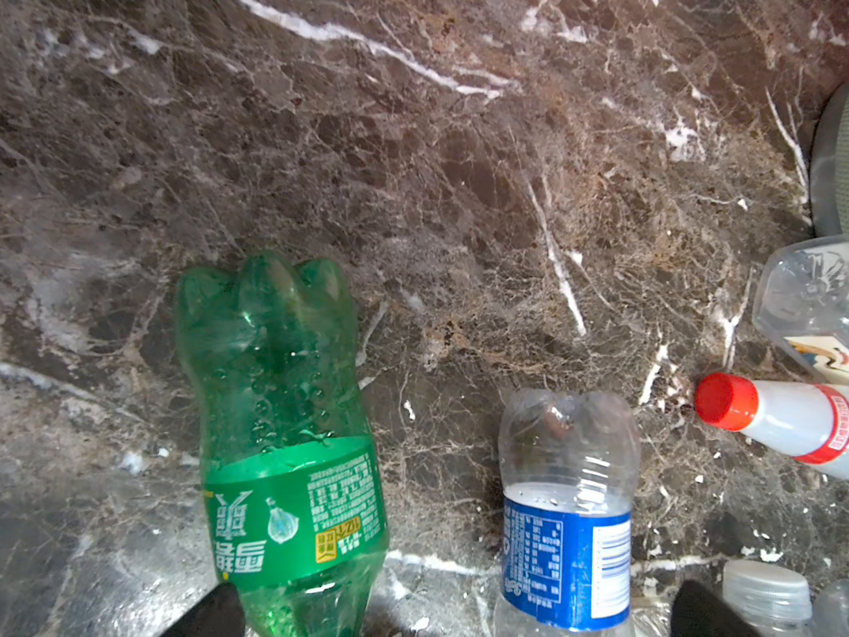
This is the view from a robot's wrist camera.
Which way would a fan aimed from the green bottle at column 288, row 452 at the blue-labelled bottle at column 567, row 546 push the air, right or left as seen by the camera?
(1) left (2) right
2
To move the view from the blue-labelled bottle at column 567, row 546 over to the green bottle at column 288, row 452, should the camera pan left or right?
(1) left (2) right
1
